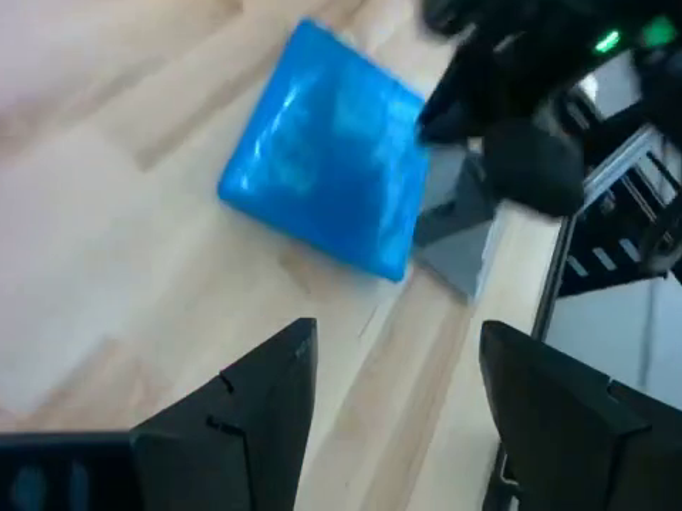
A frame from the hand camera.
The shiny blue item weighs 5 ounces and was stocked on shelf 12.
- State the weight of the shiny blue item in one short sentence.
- The shiny blue item weighs 5 ounces.
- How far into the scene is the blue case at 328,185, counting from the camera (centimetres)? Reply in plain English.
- I'd say 31.9 cm.
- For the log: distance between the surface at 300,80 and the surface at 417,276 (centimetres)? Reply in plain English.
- I get 17.5 cm.
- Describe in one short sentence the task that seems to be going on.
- Robot grippers seem to be handling a shiny blue, square-shaped item.
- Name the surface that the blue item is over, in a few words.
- A light wooden tabletop
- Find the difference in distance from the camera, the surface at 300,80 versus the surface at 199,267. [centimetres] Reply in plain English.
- Just about 4.8 cm.
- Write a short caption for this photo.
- Robot grippers near a glossy blue item
